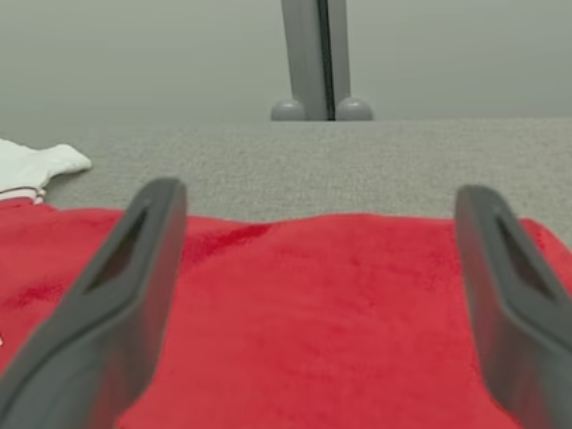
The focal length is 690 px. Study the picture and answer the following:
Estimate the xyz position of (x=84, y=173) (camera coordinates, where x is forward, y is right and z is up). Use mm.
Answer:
(389, -113, 24)

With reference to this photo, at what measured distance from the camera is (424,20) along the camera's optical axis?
25.52 inches

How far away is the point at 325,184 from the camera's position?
0.353 m

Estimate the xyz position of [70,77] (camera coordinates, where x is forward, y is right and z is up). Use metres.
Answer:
(0.754, -0.236, 0.152)

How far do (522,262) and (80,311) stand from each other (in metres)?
0.055

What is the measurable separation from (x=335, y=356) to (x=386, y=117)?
506 millimetres

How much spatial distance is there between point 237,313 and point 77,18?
54.8 centimetres

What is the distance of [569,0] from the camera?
0.609 metres

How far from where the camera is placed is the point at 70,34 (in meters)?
0.724

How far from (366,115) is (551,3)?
0.213m

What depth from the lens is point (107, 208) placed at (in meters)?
0.318

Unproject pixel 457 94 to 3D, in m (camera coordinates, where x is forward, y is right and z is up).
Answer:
(0.687, 0.175, 0.124)

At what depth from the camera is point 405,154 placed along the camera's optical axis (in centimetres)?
37.7

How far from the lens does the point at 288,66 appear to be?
0.701 m

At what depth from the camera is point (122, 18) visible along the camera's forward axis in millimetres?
703

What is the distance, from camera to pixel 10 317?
27.1 cm
